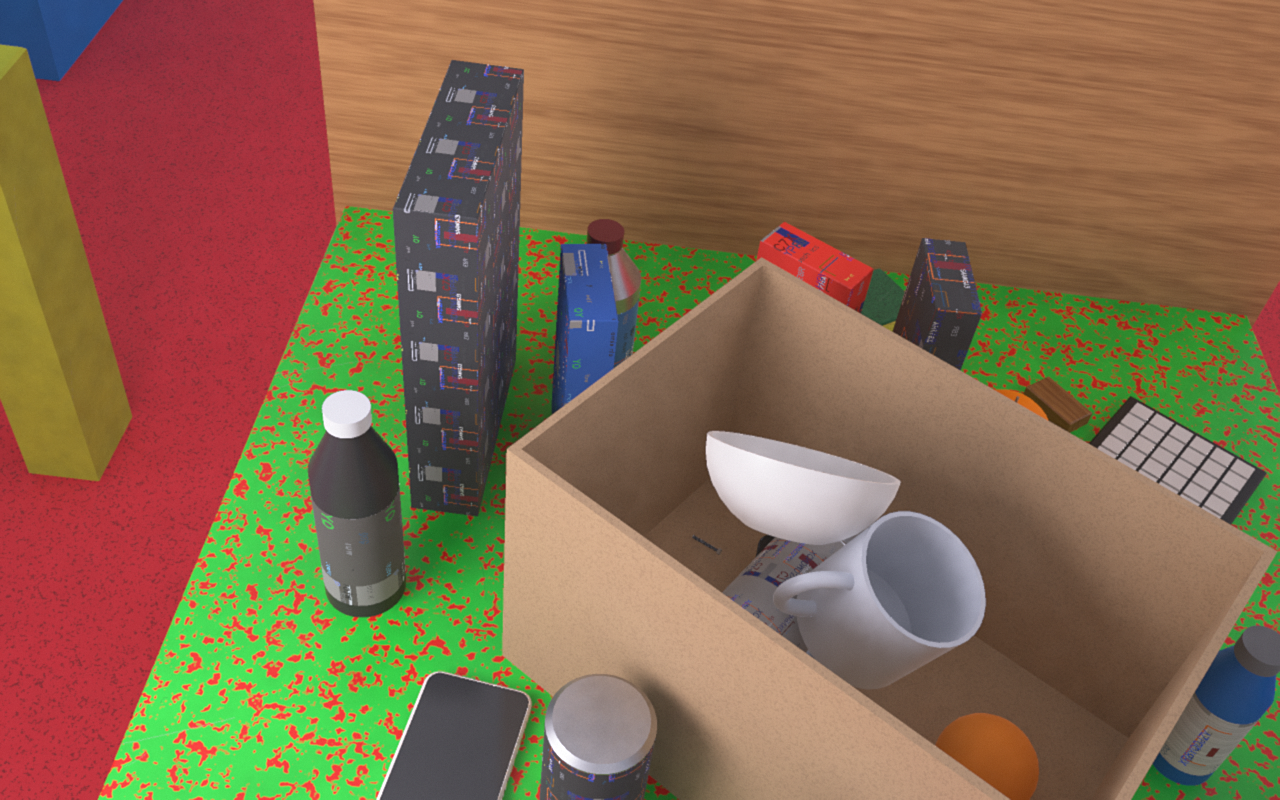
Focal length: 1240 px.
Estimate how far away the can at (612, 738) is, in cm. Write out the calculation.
True size ~ 6.4 cm
Endpoints: (544, 734), (654, 742)
Size in the image = sqrt((654 - 544)**2 + (742 - 734)**2) = 110 px
Depth = focal length * true size / size in the image = 1240 * 6.4 / 110 = 72.1 cm
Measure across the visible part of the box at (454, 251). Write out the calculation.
True size ~ 34.1 cm
Endpoints: (448, 512), (460, 61)
Size in the image = sqrt((460 - 448)**2 + (512 - 61)**2) = 451 px
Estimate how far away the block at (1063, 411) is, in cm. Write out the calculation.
True size ~ 5.7 cm
Endpoints: (1031, 384), (1081, 426)
Size in the image = sqrt((1081 - 1031)**2 + (426 - 384)**2) = 65 px
Depth = focal length * true size / size in the image = 1240 * 5.7 / 65 = 108.7 cm
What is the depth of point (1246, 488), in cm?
105.8
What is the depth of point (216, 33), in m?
2.723
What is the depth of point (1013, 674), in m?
0.917
